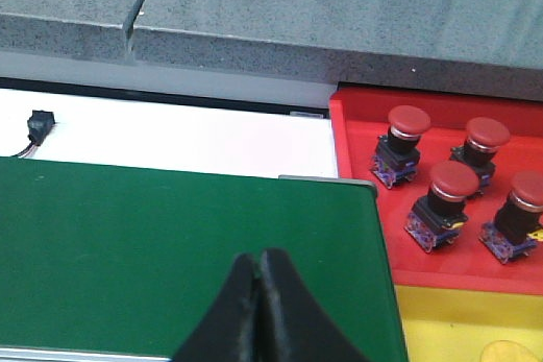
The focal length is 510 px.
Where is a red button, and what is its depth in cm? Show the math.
Position in the image: (408, 119)
Endpoints: (389, 120), (429, 120)
Size in pixels = 429 − 389 = 40 px
Physical size ≈ 3.6 cm
Depth = focal length × physical size ÷ size in pixels = 510 × 3.6 ÷ 40 = 45.9 cm
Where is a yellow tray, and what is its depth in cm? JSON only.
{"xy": [449, 324], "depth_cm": 39.5}
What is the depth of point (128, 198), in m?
0.371
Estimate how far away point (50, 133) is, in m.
0.522
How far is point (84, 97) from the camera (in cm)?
57.2
